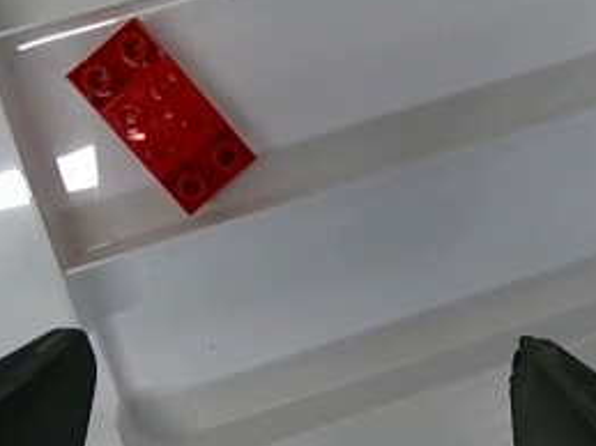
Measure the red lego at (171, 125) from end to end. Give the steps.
True size ~ 6.2 cm
Endpoints: (102, 47), (224, 185)
Size in pixels = sqrt((224 - 102)**2 + (185 - 47)**2) = 184 px
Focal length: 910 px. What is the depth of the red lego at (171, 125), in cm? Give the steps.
Depth = focal length * true size / size in pixels = 910 * 6.2 / 184 = 30.7 cm
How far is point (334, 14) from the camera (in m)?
0.334
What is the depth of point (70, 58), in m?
0.322
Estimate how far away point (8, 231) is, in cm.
33.0
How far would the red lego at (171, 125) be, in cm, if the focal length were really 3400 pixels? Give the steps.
Depth = focal length * true size / size in pixels = 3400 * 6.2 / 184 = 114.6 cm
